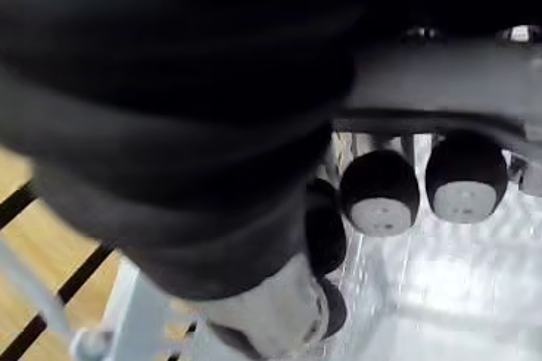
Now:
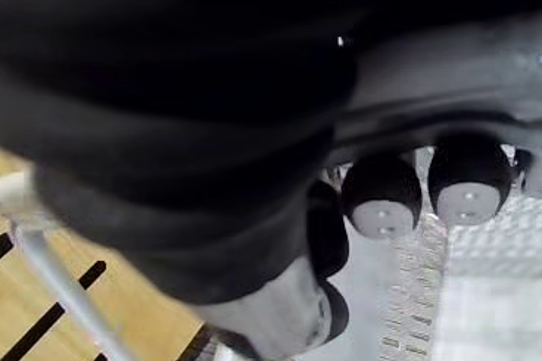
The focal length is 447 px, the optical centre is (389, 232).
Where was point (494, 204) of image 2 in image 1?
on the gripper
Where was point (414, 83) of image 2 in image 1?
on the gripper
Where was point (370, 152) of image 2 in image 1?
on the gripper
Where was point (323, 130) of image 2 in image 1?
on the gripper
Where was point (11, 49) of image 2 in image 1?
on the gripper
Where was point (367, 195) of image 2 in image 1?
on the gripper
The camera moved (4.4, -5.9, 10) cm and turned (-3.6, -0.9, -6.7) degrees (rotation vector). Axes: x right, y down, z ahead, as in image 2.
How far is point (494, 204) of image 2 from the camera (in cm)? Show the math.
Same point in image 1: it moves with the camera, so can't triangulate
Depth by eye ≈ 9.3 cm
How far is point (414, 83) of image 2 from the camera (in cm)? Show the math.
Same point in image 1: it moves with the camera, so can't triangulate
Depth by eye ≈ 7.3 cm
